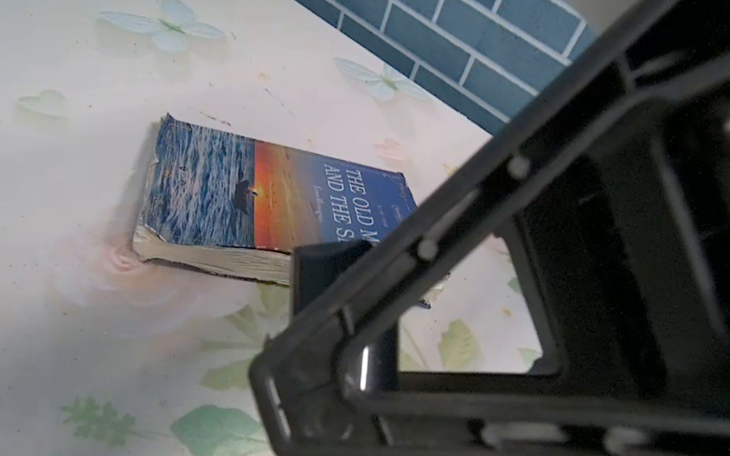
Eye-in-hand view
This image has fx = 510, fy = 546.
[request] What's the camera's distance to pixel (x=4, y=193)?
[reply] I'd say 31.2 cm.
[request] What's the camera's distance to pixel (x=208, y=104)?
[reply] I'd say 45.5 cm.
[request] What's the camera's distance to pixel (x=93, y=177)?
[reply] I'd say 34.6 cm.
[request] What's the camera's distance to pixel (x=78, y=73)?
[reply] I'd say 42.0 cm.
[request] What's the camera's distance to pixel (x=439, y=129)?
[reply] I'd say 57.4 cm.
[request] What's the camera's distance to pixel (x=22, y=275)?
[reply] I'd say 27.5 cm.
